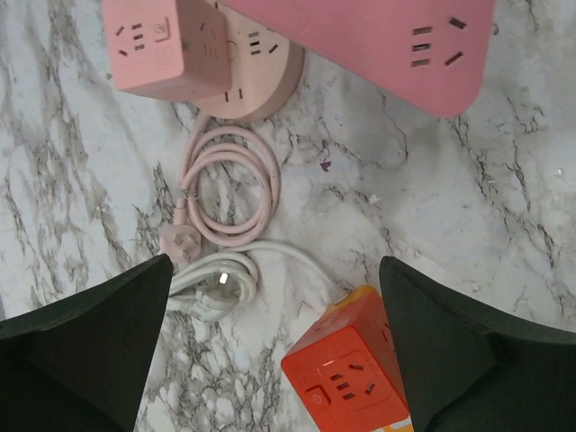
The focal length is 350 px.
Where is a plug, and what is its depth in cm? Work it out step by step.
Position in the image: (166, 44)
Endpoints: (109, 50), (227, 50)
Size in pixels = 227 - 109 = 118 px
Real size: about 7.9 cm
Distance from the camera = focal length * real size / size in pixels = 350 * 7.9 / 118 = 23.4 cm
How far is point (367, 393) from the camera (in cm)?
19.7
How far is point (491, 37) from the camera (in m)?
0.23
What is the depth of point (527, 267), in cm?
23.7
